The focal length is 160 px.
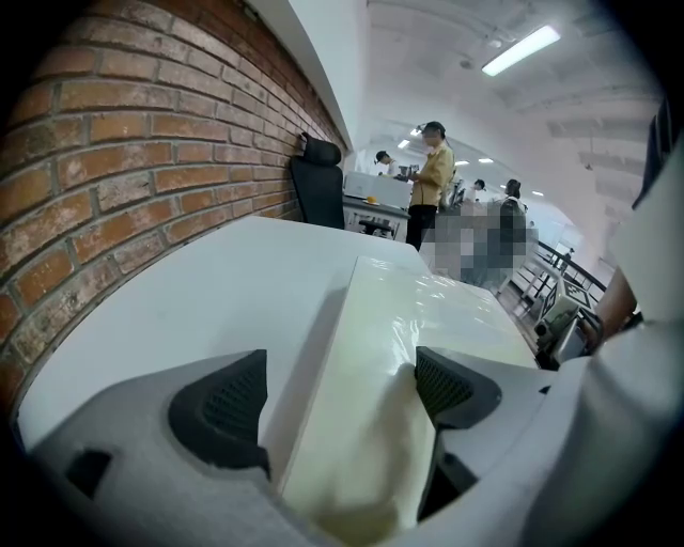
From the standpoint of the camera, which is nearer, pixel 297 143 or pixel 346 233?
pixel 346 233

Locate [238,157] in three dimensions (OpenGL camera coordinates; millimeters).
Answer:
(-313, 362, -392)

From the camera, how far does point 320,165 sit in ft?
2.81

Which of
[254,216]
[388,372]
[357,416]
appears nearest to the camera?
[357,416]

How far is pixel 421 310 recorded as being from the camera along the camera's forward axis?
12.4cm

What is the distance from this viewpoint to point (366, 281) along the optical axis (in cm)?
14.0

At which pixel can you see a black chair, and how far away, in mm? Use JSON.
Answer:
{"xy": [319, 183], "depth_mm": 867}

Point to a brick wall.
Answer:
(119, 161)

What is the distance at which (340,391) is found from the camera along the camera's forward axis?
72mm

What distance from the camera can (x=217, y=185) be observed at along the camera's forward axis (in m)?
0.35

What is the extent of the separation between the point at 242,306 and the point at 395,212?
4.077 feet

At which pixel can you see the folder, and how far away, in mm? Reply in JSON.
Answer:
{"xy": [385, 354], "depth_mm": 94}

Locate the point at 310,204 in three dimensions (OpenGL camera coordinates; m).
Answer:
(-0.158, 0.375, -0.831)

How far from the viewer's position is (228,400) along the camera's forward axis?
0.05 metres

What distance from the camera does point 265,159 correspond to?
52.7cm

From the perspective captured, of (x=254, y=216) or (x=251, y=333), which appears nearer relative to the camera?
(x=251, y=333)

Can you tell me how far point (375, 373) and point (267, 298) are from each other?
193 millimetres

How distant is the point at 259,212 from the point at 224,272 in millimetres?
438

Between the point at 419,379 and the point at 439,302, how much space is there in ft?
0.27

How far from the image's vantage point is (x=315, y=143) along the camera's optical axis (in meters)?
0.74
